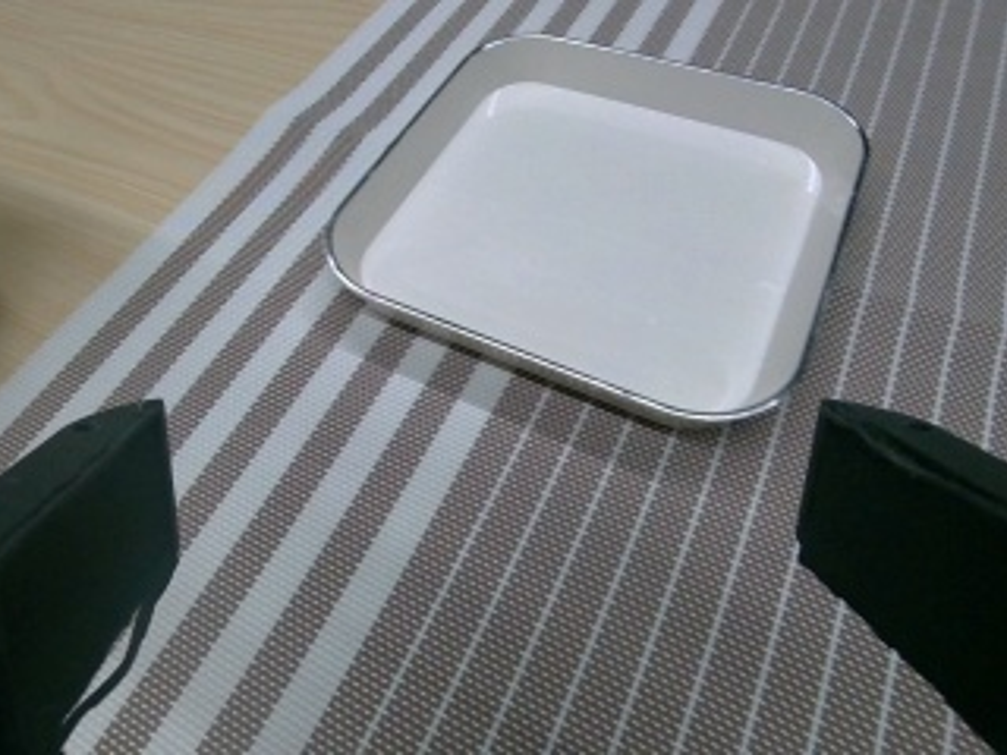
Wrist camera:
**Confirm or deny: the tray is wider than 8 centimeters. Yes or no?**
Yes

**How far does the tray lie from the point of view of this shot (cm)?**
24.4 centimeters

